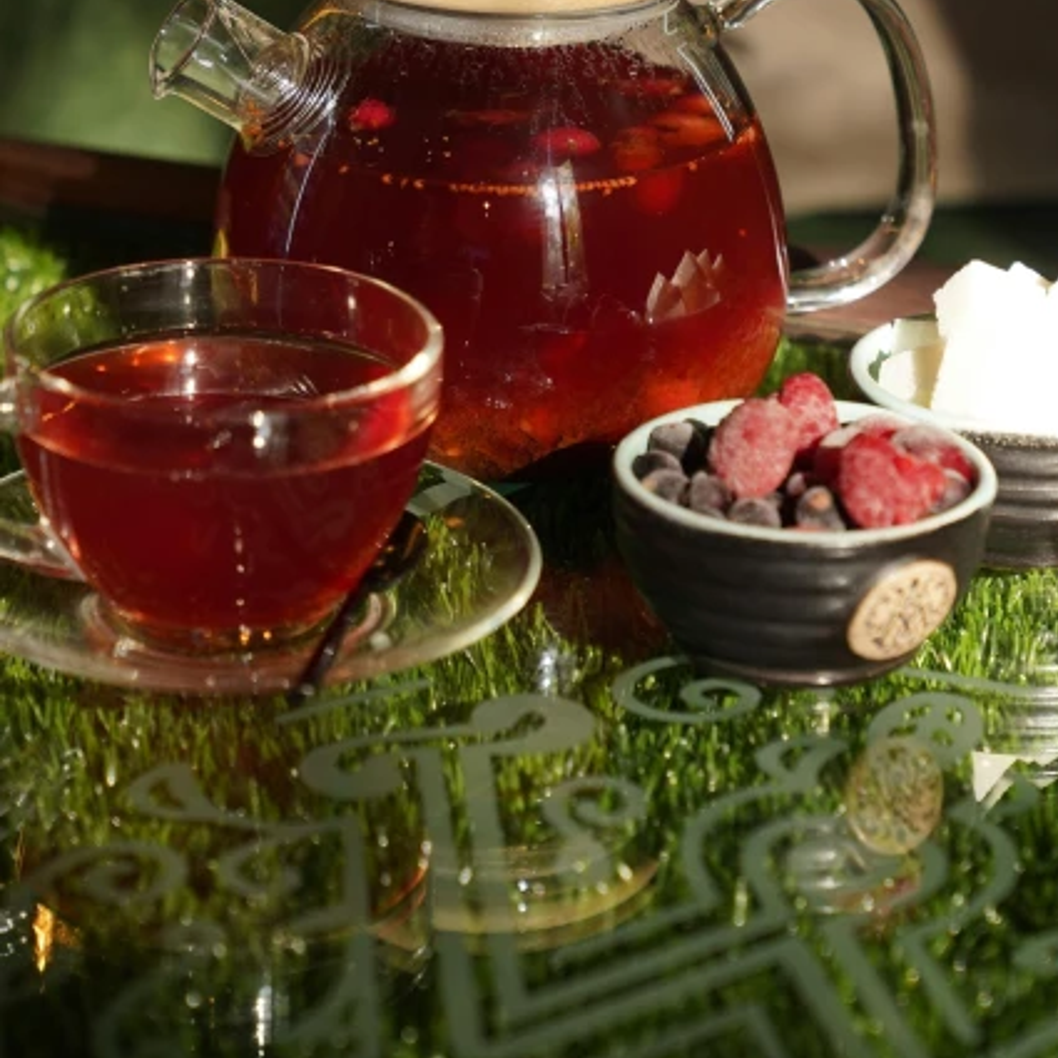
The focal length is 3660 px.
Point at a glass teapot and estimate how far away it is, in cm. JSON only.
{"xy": [533, 158], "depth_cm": 89.9}
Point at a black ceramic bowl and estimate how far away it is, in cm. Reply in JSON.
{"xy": [792, 576], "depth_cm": 80.1}
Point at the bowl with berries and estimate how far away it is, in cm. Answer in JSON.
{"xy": [797, 531], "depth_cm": 80.3}
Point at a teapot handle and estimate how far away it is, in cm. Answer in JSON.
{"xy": [907, 108], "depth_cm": 97.3}
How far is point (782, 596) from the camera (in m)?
0.804
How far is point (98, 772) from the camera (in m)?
0.806
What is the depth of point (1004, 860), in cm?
78.7
